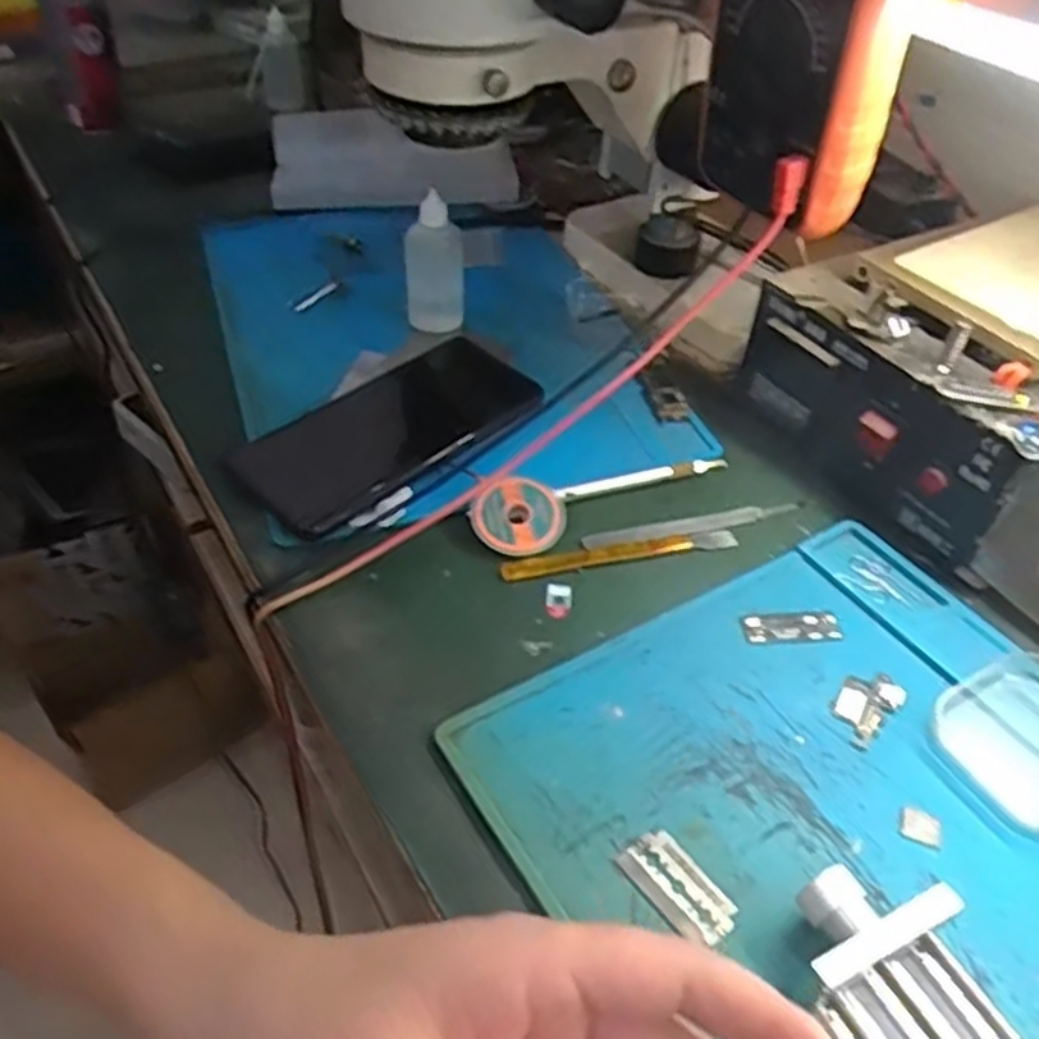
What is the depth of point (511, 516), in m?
0.441
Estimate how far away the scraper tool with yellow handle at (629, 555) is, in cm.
44.4
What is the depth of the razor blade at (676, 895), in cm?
32.0
